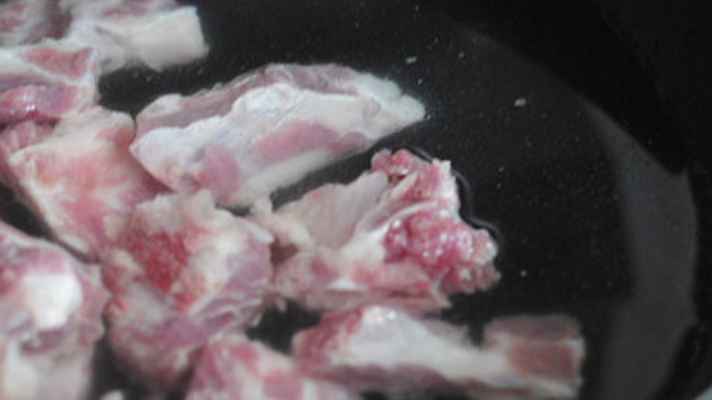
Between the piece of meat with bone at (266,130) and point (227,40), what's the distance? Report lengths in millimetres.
41 millimeters.
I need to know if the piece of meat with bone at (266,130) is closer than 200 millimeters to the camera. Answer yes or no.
No.
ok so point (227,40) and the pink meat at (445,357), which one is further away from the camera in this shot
Point (227,40).
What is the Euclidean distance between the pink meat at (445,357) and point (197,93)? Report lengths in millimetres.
94 millimeters.
